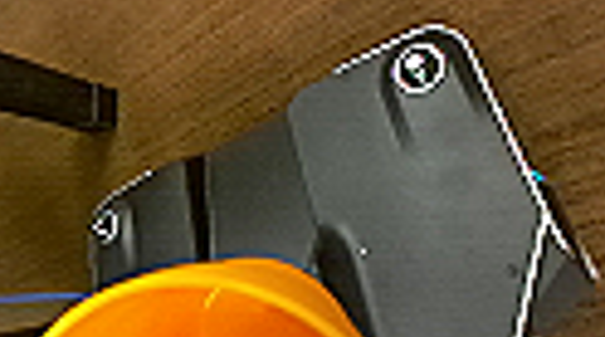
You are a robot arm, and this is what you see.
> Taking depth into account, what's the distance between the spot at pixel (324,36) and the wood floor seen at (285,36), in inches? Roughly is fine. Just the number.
3
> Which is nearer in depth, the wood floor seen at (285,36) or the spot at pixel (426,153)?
spot at pixel (426,153)
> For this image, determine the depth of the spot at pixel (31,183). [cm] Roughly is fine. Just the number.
106
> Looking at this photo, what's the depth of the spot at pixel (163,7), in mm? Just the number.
958
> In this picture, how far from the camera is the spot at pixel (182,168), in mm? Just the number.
677
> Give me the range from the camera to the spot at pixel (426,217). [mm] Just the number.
456
